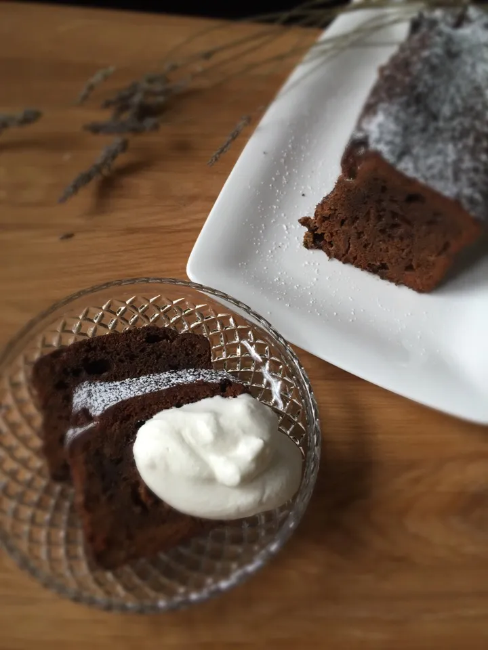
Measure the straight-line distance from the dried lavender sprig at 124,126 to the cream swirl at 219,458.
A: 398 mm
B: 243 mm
B: 243 mm
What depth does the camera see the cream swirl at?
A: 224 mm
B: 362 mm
B: 362 mm
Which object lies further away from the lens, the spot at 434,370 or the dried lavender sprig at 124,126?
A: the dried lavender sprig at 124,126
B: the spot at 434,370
A: the dried lavender sprig at 124,126
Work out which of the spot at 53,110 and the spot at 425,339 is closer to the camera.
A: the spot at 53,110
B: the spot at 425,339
B: the spot at 425,339
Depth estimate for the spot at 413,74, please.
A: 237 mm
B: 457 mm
B: 457 mm
